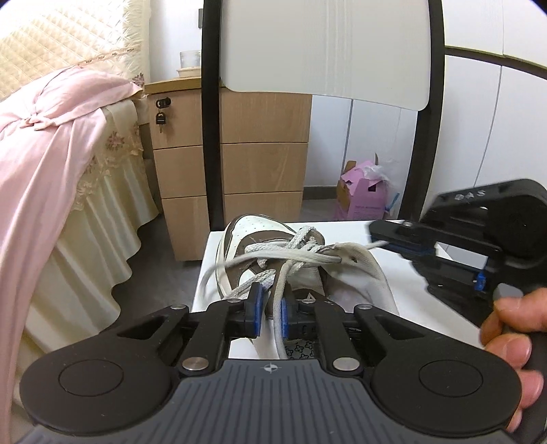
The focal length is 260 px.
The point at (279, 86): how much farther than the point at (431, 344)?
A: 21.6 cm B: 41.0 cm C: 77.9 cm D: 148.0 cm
A
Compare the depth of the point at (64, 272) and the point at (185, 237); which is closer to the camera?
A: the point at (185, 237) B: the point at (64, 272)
B
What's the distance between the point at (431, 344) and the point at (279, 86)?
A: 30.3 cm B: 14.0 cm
A
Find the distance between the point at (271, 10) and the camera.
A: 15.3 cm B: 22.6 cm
B
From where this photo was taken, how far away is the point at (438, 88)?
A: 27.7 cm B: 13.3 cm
A
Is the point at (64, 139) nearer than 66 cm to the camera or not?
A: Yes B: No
A
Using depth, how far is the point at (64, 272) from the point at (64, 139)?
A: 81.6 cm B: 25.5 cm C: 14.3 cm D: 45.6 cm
B
